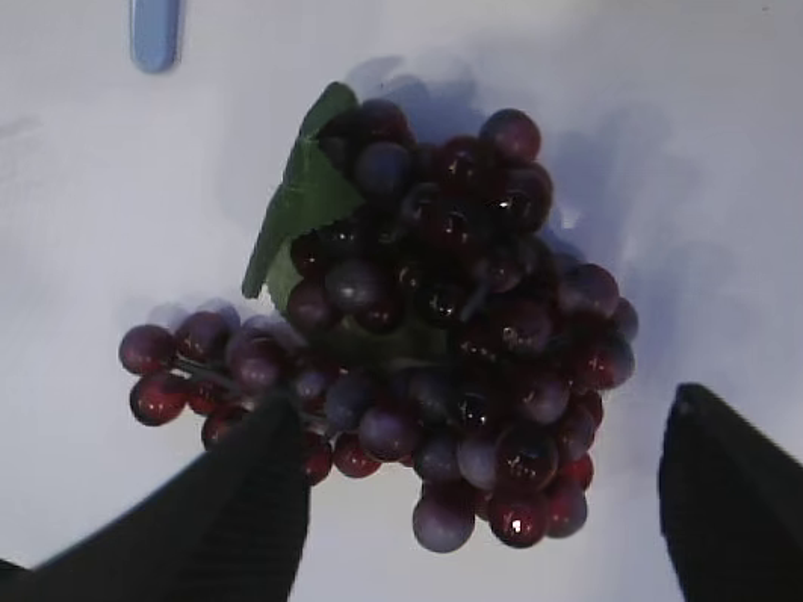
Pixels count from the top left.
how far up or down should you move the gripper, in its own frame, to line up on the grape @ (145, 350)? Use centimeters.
7 down
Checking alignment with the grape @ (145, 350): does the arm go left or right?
left
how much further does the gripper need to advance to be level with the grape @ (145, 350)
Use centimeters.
13
